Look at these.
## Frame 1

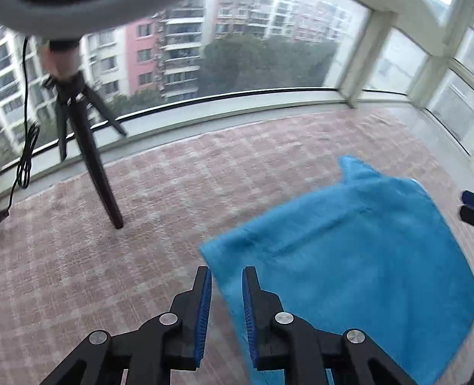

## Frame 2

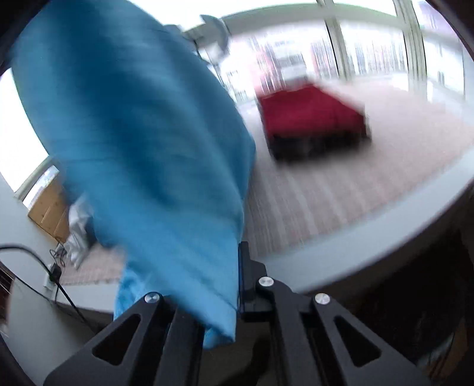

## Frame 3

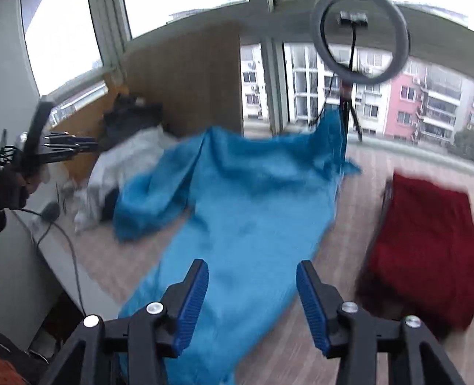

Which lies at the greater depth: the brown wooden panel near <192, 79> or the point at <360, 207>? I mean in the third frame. The brown wooden panel near <192, 79>.
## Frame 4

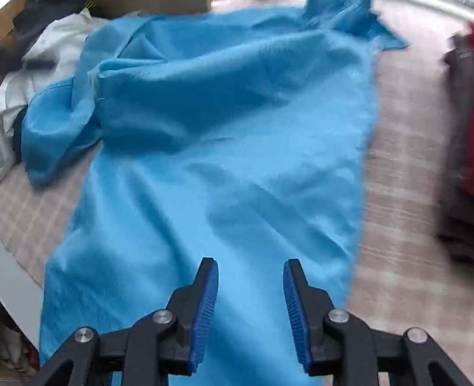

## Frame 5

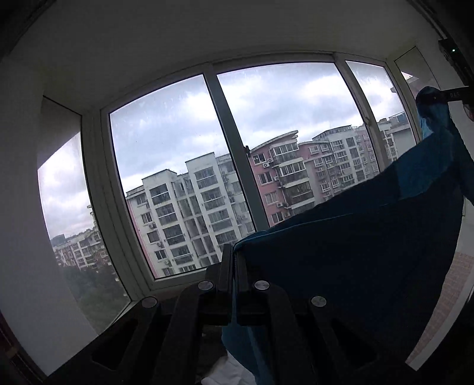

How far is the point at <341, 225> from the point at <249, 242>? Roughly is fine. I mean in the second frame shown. 5 inches.
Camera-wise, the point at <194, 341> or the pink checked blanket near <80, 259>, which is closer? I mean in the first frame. The point at <194, 341>.
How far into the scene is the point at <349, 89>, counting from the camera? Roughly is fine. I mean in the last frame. 36 inches.
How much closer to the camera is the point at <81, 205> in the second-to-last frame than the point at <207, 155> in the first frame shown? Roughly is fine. 6 inches.
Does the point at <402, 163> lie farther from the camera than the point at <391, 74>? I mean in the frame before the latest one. No.
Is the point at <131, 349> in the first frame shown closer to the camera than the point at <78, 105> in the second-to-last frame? Yes.
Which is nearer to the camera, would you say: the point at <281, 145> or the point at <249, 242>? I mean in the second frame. The point at <249, 242>.
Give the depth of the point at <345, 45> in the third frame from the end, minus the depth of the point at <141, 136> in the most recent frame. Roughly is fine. -12 inches.
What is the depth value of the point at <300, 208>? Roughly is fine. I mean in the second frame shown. 11 inches.
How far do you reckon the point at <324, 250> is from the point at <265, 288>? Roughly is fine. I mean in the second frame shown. 7 inches.
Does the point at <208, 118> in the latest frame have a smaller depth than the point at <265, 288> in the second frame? No.
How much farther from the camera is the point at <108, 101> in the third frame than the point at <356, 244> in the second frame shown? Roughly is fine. 25 inches.
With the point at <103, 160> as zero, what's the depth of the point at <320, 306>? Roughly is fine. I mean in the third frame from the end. -21 inches.
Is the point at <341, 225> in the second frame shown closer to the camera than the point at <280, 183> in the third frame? Yes.
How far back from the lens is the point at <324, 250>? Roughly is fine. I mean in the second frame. 9 inches.
